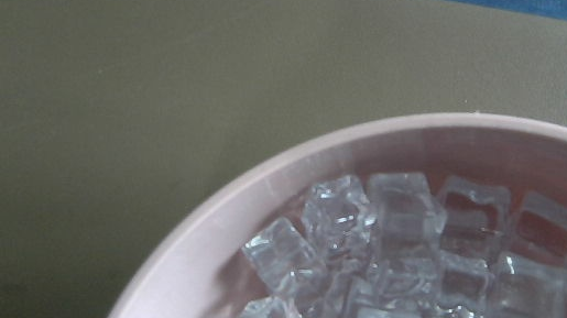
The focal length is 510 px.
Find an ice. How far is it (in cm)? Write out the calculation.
Pixel: (546, 231)
Endpoints: (535, 259), (556, 204)
Size in pixels = √((556 − 535)² + (259 − 204)²) = 59 px
Actual size ≈ 2.0 cm
Depth = focal length × actual size / size in pixels = 510 × 2.0 / 59 = 17.3 cm
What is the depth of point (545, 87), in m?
0.222
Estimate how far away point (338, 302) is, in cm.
17.6
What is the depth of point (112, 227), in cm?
23.3
